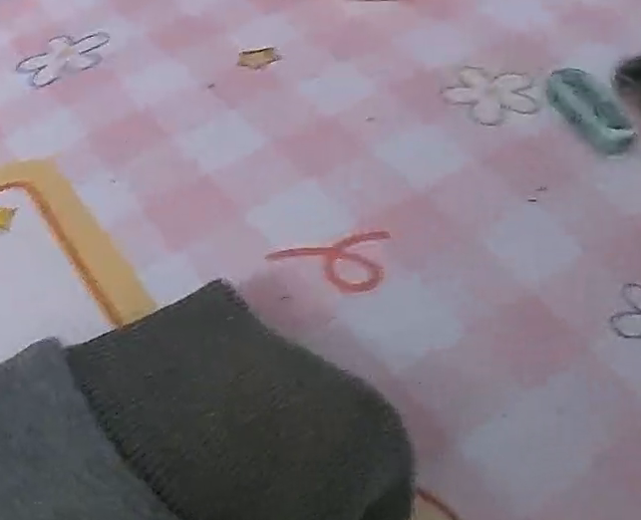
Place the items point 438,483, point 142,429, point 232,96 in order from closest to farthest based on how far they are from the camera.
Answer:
point 142,429
point 438,483
point 232,96

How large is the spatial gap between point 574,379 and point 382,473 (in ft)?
0.25

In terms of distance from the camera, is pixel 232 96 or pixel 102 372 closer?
pixel 102 372

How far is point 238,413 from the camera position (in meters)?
0.16

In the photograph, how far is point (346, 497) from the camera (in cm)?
14.4

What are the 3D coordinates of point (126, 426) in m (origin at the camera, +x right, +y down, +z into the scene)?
(-0.043, 0.036, 0.157)

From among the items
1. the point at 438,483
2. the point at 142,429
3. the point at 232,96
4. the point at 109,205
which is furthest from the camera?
the point at 232,96

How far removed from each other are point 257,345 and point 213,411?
0.77 inches

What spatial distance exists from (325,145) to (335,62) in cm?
5.3

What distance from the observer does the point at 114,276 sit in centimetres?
23.0

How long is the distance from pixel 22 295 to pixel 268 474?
122mm

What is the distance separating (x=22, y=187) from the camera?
26.3 centimetres

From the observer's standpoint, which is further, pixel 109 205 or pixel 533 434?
pixel 109 205

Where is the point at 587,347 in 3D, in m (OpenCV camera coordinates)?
(0.077, 0.023, 0.203)

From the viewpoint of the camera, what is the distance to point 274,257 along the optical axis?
0.23 metres

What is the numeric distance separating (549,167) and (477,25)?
0.312 feet

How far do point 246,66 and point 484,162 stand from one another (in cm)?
10.9

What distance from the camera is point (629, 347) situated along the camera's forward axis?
203 millimetres

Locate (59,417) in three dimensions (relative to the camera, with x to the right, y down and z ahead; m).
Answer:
(-0.059, 0.035, 0.159)

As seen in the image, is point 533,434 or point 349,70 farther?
point 349,70

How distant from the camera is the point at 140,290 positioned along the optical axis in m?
0.23

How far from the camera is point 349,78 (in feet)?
0.95

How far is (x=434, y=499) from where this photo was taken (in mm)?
176
